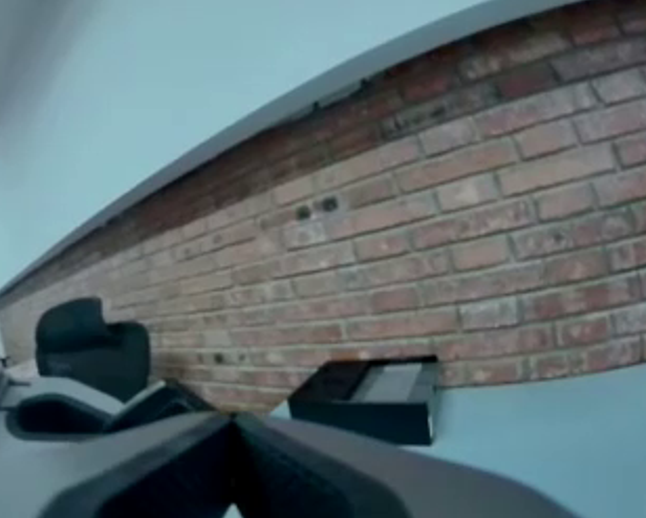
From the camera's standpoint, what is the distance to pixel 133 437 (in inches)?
3.03

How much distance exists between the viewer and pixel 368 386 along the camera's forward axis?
0.583 m

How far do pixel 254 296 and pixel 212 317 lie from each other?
18.1cm

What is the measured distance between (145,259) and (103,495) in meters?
1.129

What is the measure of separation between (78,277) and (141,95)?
1.054m

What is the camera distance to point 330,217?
71.5cm

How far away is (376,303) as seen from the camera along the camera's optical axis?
69.1 cm

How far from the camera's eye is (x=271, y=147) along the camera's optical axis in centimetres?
75.5

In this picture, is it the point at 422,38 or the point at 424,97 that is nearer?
the point at 422,38

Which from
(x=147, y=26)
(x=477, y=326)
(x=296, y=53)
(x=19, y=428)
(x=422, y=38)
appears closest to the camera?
(x=19, y=428)

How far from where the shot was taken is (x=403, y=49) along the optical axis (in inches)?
20.77

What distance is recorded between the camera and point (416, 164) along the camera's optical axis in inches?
24.86

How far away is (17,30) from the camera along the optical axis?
1.226 metres

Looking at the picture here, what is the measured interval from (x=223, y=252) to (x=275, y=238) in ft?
0.590

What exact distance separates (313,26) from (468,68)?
12.23 inches

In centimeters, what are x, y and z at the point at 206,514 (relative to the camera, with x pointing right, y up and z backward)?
(-3.2, -8.3, -8.0)

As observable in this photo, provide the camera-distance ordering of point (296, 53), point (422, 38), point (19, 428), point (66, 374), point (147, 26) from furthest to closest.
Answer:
point (66, 374) → point (147, 26) → point (296, 53) → point (422, 38) → point (19, 428)

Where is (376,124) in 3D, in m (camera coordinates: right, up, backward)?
(0.120, 0.281, -0.652)

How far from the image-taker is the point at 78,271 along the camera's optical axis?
1.265 m

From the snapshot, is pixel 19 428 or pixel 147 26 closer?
pixel 19 428

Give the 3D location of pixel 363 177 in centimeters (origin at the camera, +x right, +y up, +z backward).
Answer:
(9.0, 17.3, -67.5)

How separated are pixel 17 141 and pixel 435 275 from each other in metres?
2.292

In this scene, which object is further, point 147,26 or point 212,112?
point 147,26
